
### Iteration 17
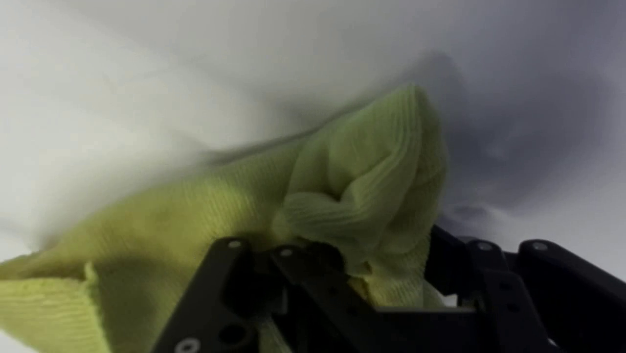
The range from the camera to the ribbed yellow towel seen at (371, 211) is 12 cm.
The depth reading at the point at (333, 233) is 12 cm.
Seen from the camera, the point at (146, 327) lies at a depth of 15 cm.

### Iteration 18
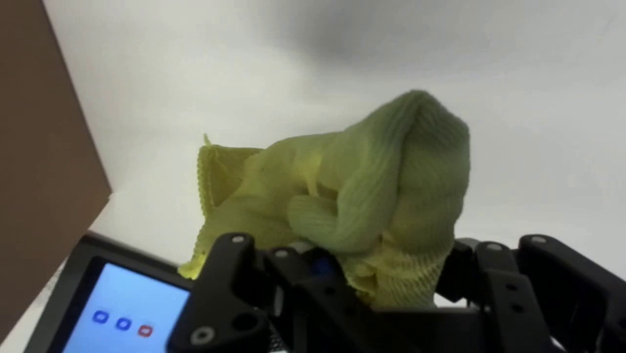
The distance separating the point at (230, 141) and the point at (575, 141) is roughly 37 cm.
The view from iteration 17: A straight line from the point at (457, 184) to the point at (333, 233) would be 7 cm long.
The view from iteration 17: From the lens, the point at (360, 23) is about 13 cm away.
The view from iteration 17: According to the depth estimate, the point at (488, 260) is 12 cm from the camera.
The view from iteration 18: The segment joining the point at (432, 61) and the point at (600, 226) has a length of 32 cm.
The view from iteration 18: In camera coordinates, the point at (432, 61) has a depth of 33 cm.
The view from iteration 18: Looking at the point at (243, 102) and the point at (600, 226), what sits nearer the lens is the point at (243, 102).
